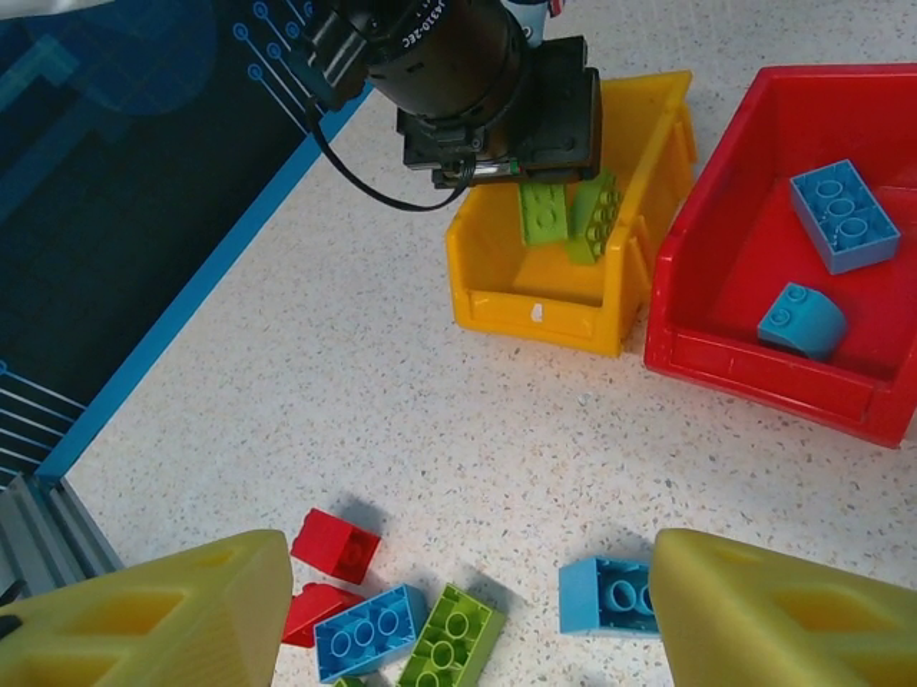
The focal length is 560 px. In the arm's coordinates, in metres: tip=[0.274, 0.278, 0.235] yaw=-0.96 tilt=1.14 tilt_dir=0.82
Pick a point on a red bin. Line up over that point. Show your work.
Red bin: pixel (717, 344)
Spot straight below the gripper: (675, 682)
Gap right in the picture ≈ 0.059 m
Gap up in the picture ≈ 0.140 m
Picture right, in the arm's axes = (cos(yaw), sin(yaw)) = (cos(-0.96), sin(-0.96)) = (0.574, -0.819)
Picture up, in the arm's axes = (-sin(yaw), cos(yaw)) = (0.819, 0.574)
Move = gap right × picture right + gap up × picture up = 0.059 × (0.574, -0.819) + 0.140 × (0.819, 0.574) = (0.149, 0.032) m
Goal = tip + move = (0.274, 0.278) + (0.149, 0.032) = (0.423, 0.310) m
Distance to move = √(0.149² + 0.032²) = 0.152 m
Already lined up (within 0.02 m)? 0.152 ≥ 0.02, so no
